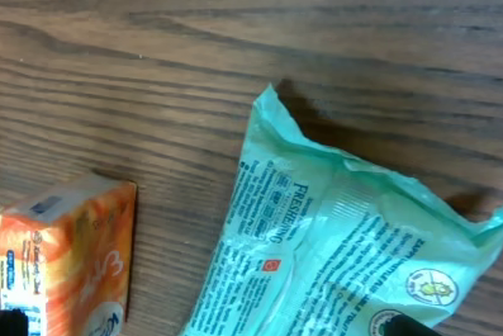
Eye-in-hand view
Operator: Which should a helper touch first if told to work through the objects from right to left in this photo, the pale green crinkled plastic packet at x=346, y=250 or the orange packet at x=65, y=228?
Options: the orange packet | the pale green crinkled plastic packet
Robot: the pale green crinkled plastic packet
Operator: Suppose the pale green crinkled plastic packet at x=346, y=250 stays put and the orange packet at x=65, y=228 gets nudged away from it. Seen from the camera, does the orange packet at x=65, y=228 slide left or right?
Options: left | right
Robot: left
